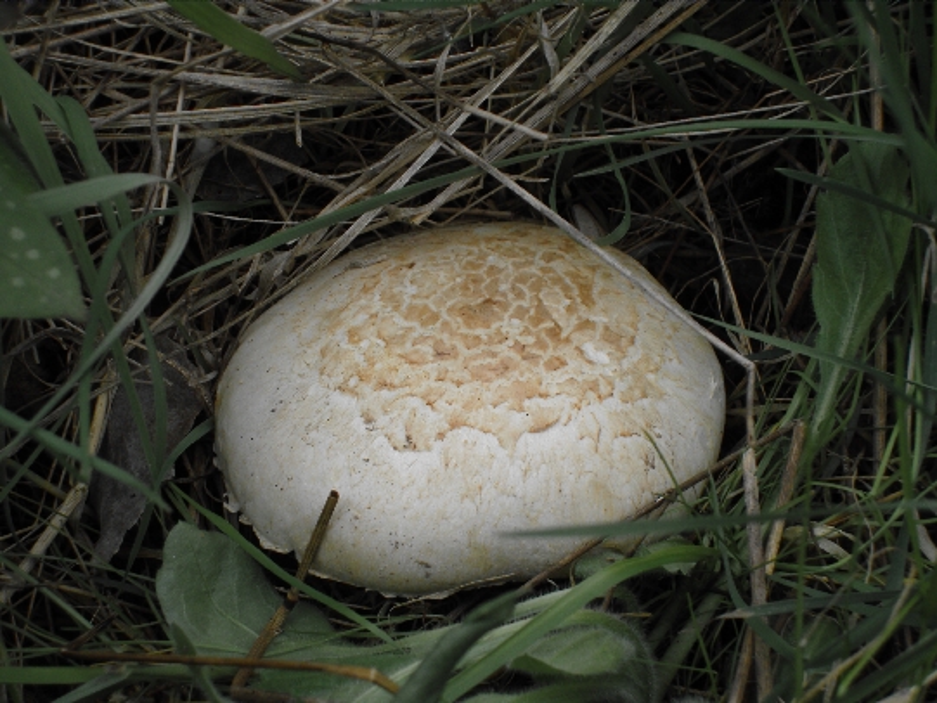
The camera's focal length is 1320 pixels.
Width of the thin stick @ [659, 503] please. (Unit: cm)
0.2 centimeters
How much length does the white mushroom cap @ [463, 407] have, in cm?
10.7 centimeters
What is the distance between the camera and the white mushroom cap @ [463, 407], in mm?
272 millimeters
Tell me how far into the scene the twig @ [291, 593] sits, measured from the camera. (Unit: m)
0.275 meters
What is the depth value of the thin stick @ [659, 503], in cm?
27.0 centimeters
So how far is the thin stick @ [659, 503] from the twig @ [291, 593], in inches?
3.1 inches
